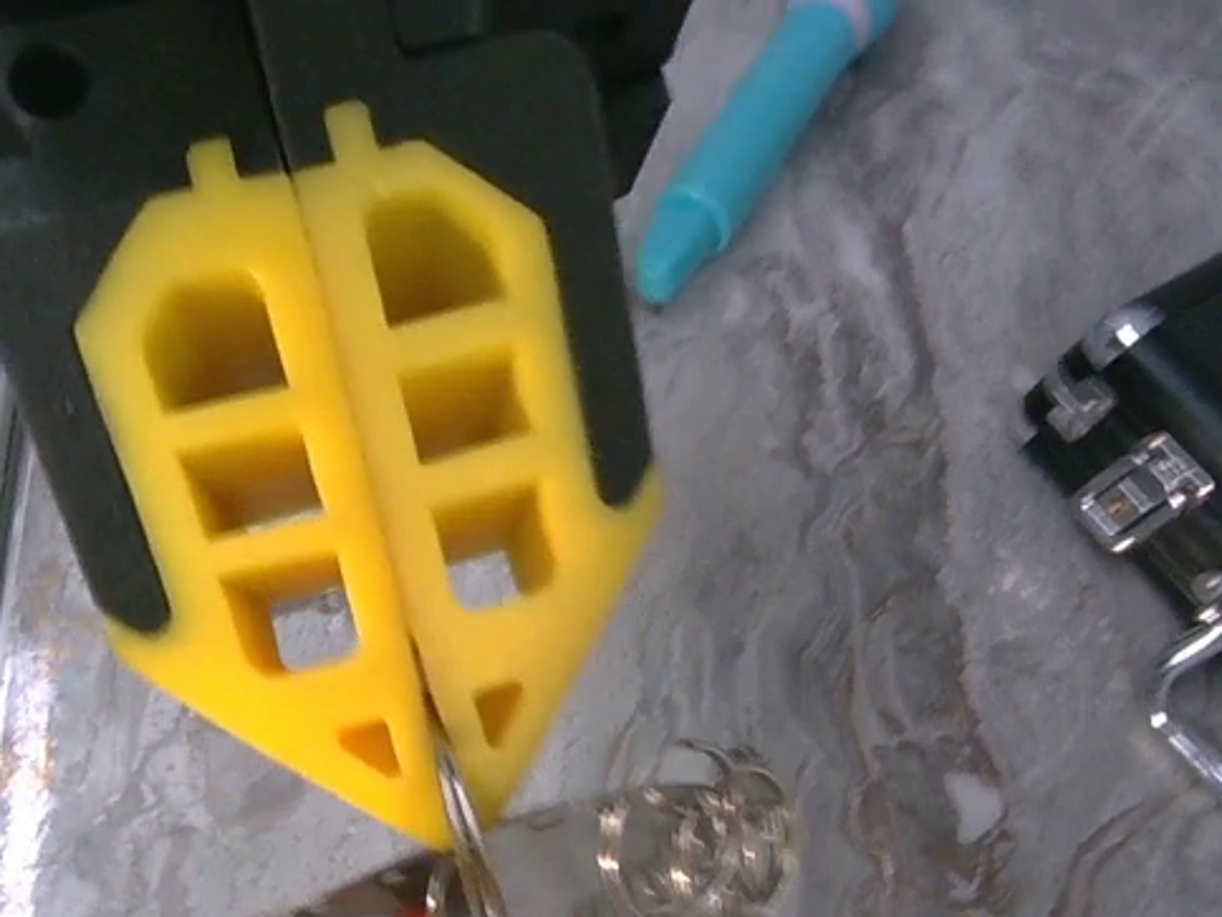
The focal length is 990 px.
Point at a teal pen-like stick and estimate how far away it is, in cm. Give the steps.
Location: (821, 36)
Edges: (721, 113), (784, 160)
Size in pixels = sqrt((784 - 721)^2 + (160 - 113)^2) = 79 px
Actual size ≈ 3.1 cm
Depth = focal length * actual size / size in pixels = 990 * 3.1 / 79 = 38.8 cm
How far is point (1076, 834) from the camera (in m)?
0.302
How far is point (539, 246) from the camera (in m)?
0.084
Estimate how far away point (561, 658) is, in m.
0.094
